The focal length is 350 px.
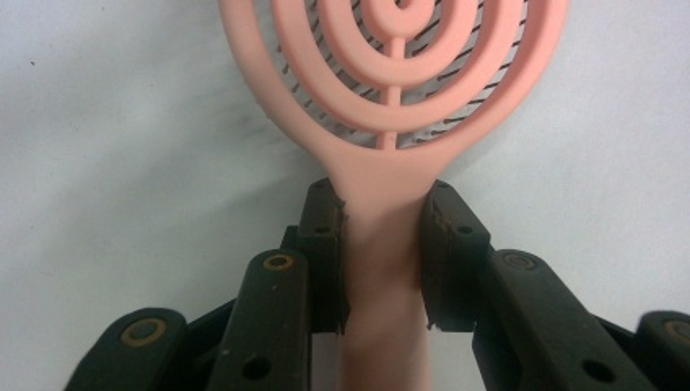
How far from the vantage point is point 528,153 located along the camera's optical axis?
0.110m

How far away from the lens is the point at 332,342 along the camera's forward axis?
0.334 ft

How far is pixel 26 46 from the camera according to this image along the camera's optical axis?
9.9 centimetres

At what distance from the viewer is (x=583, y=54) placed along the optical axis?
0.351 ft

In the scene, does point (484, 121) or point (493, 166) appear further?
point (493, 166)

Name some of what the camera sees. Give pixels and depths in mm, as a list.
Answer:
- pink hairbrush [391,98]: 68 mm

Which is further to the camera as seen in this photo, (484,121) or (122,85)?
(122,85)

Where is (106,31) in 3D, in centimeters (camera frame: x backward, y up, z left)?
(-10.0, 4.7, 6.8)

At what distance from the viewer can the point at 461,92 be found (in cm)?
7.1

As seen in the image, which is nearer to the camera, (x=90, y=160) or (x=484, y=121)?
(x=484, y=121)

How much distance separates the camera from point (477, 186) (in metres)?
0.111

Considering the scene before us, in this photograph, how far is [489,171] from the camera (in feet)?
0.361

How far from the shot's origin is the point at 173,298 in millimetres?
110

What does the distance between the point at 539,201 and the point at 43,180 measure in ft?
0.498

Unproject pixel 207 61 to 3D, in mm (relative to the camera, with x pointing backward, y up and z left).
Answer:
(-102, 39, 40)

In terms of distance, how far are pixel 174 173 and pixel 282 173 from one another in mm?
32

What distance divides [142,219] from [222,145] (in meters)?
0.033

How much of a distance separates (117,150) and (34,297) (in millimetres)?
53
